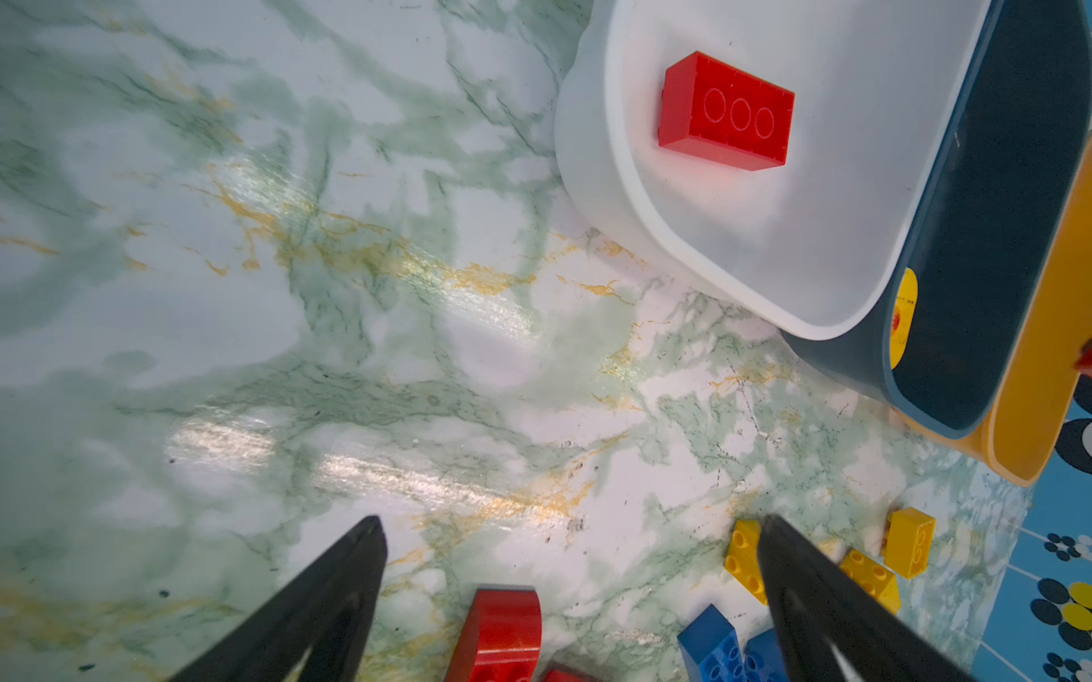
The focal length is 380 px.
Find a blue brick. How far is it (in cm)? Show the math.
Position in the image: (707, 640)
Edges: (683, 655), (737, 640)
Apparent size = sqrt((737 - 683)**2 + (655 - 640)**2) = 56 px
Physical size ~ 3.5 cm
Depth = focal length * physical size / apparent size = 380 * 3.5 / 56 = 23.8 cm
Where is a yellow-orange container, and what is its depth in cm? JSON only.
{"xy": [1014, 436], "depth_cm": 33.8}
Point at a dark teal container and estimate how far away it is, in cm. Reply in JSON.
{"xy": [980, 237], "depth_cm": 27.6}
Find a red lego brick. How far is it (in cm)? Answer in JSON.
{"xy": [726, 119], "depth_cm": 17.0}
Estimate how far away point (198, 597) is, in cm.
13.2
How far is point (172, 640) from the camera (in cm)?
13.0
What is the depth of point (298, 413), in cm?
13.7
